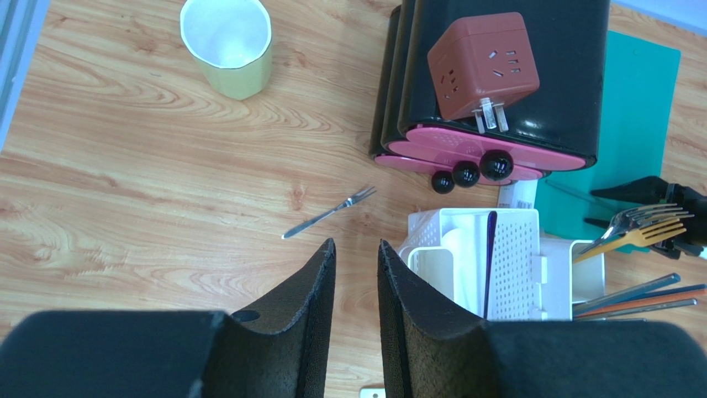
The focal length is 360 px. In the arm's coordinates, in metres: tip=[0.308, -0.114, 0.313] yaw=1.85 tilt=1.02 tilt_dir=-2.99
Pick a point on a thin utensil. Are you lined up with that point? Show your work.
Thin utensil: pixel (669, 279)
Where the gripper would land if it went straight down: (306, 248)
Error right in the image ≈ 0.298 m
Error up in the image ≈ -0.023 m
Image right, in the arm's axes = (cos(yaw), sin(yaw)) = (cos(1.85), sin(1.85)) = (-0.276, 0.961)
Image up, in the arm's axes = (-sin(yaw), cos(yaw)) = (-0.961, -0.276)
Move = error right × image right + error up × image up = 0.298 × (-0.276, 0.961) + (-0.023) × (-0.961, -0.276) = (-0.060, 0.293) m
Goal = tip + move = (0.308, -0.114) + (-0.060, 0.293) = (0.248, 0.179) m
Distance to move = √((-0.060)² + 0.293²) = 0.299 m
Lined up (within 0.02 m)? 0.299 ≥ 0.02, so no
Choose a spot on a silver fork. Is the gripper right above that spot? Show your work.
Silver fork: pixel (367, 192)
Where the gripper would land if it went straight down: (306, 248)
Error right in the image ≈ 0.076 m
Error up in the image ≈ 0.073 m
Image right, in the arm's axes = (cos(yaw), sin(yaw)) = (cos(1.85), sin(1.85)) = (-0.276, 0.961)
Image up, in the arm's axes = (-sin(yaw), cos(yaw)) = (-0.961, -0.276)
Move = error right × image right + error up × image up = 0.076 × (-0.276, 0.961) + 0.073 × (-0.961, -0.276) = (-0.091, 0.053) m
Goal = tip + move = (0.308, -0.114) + (-0.091, 0.053) = (0.217, -0.061) m
Distance to move = √((-0.091)² + 0.053²) = 0.105 m
Lined up (within 0.02 m)? 0.105 ≥ 0.02, so no
